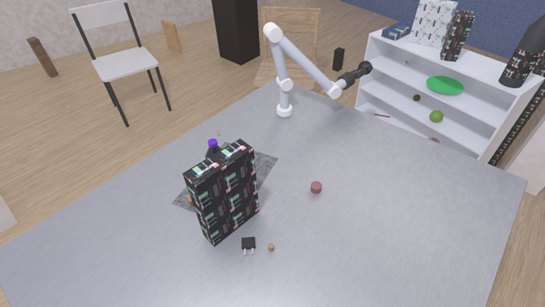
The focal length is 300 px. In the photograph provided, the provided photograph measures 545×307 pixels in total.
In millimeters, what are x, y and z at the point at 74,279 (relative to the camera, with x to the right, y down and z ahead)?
(-551, 351, 829)

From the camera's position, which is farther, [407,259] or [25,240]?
[25,240]

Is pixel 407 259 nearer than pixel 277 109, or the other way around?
pixel 407 259

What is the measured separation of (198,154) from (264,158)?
0.266 meters

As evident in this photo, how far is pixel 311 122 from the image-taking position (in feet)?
4.305

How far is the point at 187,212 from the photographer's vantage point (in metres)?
0.984

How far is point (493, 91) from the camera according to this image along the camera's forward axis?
150.4 cm

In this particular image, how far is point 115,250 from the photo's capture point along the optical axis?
892 millimetres

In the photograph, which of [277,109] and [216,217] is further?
[277,109]

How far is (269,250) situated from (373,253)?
30.2 centimetres

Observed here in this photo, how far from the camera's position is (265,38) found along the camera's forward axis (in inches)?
88.76

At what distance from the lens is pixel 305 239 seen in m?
0.903

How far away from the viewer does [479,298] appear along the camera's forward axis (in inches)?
30.28

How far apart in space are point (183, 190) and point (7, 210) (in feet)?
5.150

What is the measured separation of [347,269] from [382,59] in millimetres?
1432

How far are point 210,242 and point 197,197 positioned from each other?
0.747 feet

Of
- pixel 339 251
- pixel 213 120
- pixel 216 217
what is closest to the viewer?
pixel 216 217

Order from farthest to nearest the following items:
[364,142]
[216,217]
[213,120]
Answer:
1. [213,120]
2. [364,142]
3. [216,217]

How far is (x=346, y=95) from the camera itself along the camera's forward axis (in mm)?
2796

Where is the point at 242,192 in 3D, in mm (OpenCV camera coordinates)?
(-84, 110, 851)

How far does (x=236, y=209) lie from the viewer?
873 millimetres

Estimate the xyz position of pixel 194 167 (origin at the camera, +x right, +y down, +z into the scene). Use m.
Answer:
(-0.193, 0.035, 0.734)

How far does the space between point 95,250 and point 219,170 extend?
19.71 inches
